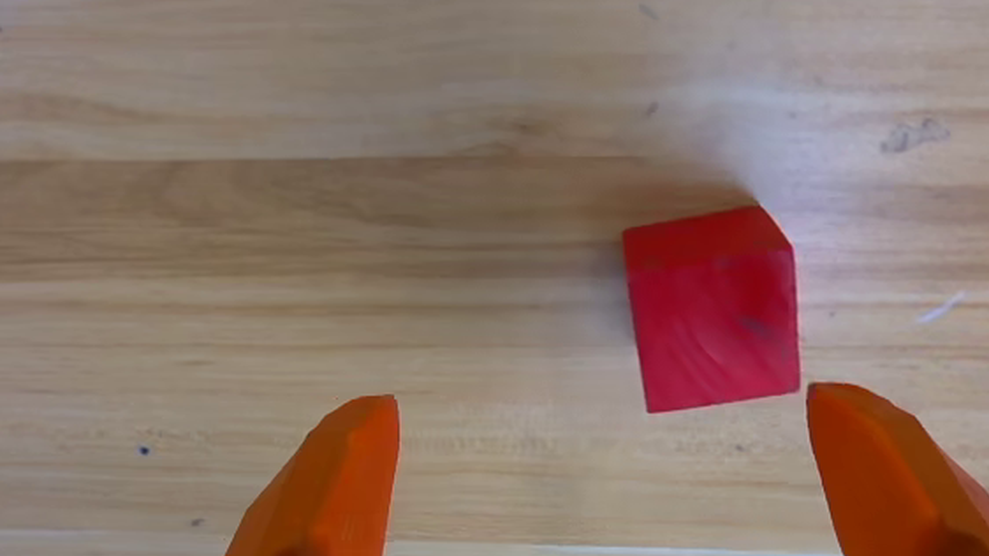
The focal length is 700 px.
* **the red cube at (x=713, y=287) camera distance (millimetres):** 165
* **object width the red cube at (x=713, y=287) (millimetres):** 38
